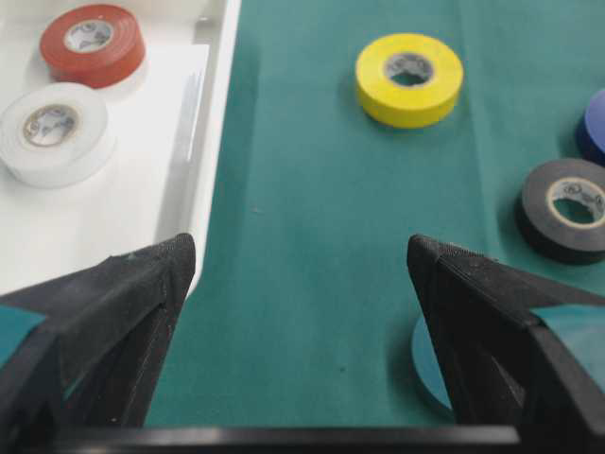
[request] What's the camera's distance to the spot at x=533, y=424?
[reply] Approx. 9.8 centimeters.
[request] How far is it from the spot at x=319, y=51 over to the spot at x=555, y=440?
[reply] Approx. 41.2 centimeters.
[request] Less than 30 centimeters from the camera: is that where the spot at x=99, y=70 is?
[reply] No.
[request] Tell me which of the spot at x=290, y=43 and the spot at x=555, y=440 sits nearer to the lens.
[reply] The spot at x=555, y=440.
